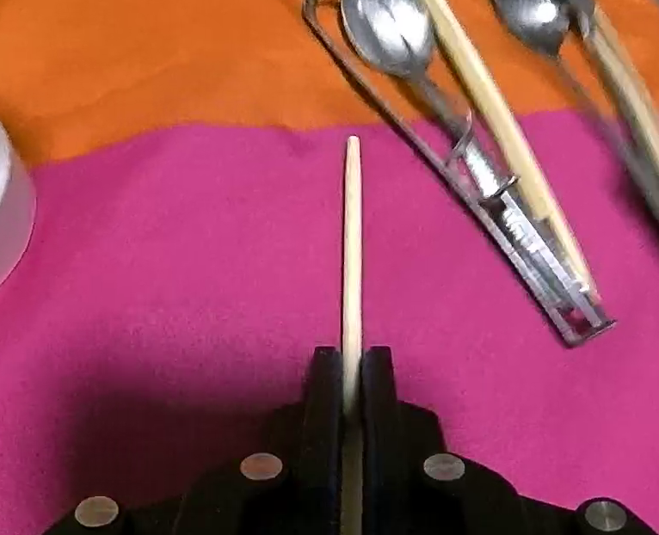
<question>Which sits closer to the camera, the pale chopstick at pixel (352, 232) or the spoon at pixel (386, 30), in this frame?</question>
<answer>pale chopstick</answer>
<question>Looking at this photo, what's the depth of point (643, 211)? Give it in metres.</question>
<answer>0.167</answer>
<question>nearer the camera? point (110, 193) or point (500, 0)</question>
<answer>point (110, 193)</answer>
